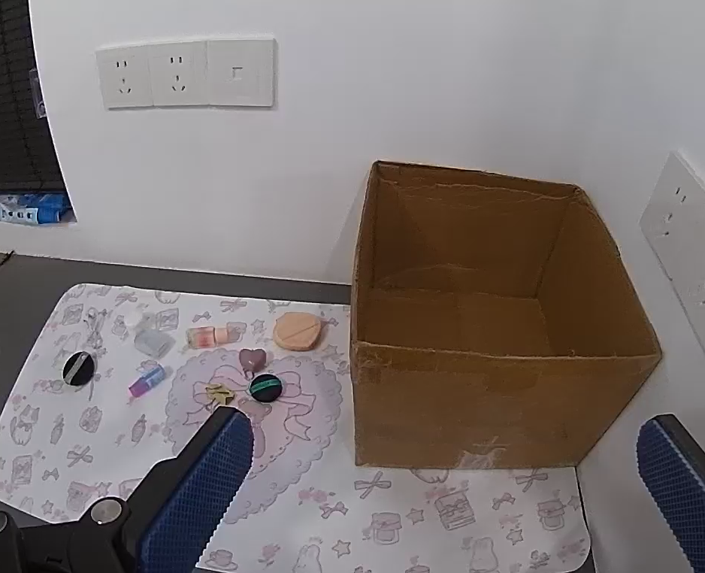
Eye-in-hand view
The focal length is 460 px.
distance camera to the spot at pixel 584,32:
41 cm.
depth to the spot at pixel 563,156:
52 cm.
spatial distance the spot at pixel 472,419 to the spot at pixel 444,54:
38 cm.
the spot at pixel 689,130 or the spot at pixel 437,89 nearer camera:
The spot at pixel 689,130.
